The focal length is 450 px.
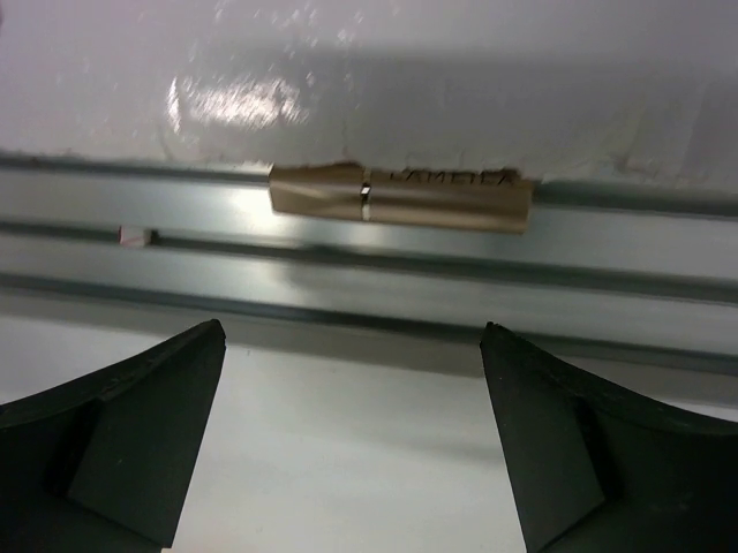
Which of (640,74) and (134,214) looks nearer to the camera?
(640,74)

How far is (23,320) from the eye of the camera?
188 millimetres

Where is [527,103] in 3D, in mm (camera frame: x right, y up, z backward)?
(37, 41, -107)

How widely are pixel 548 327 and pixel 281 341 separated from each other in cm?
9.9

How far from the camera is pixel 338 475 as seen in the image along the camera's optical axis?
20.1 centimetres

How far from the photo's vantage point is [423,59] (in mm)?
106

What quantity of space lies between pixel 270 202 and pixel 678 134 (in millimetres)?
119

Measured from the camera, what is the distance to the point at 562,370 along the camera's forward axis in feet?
0.332

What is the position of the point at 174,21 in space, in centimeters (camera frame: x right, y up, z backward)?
(-5.0, 6.4, -11.2)

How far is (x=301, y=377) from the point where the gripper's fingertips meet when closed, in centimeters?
3.8

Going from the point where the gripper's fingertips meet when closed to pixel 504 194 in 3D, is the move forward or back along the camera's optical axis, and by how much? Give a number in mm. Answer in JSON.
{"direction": "back", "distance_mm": 22}

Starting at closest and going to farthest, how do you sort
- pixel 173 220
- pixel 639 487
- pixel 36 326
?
pixel 639 487
pixel 173 220
pixel 36 326

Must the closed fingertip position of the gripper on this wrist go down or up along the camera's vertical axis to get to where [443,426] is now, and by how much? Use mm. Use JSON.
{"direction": "down", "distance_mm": 38}

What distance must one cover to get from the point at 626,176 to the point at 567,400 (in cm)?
6.0

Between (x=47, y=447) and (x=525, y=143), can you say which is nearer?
(x=47, y=447)

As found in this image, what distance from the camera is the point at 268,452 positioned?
20.2 cm

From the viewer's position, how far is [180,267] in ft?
0.579

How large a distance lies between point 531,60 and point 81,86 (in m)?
0.120

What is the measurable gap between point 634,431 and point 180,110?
0.128 meters

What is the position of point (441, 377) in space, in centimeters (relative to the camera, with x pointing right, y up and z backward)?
(2.4, -3.5, -16.0)

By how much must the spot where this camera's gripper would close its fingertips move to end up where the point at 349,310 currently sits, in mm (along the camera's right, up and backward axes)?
(-2, 6, -26)

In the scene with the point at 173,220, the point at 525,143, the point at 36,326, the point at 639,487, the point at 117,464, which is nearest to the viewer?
the point at 639,487

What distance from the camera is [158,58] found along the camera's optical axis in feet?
0.386

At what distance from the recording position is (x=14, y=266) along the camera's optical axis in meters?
0.190

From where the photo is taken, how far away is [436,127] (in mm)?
114

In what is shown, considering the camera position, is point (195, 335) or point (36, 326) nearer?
point (195, 335)

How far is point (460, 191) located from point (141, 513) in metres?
0.112
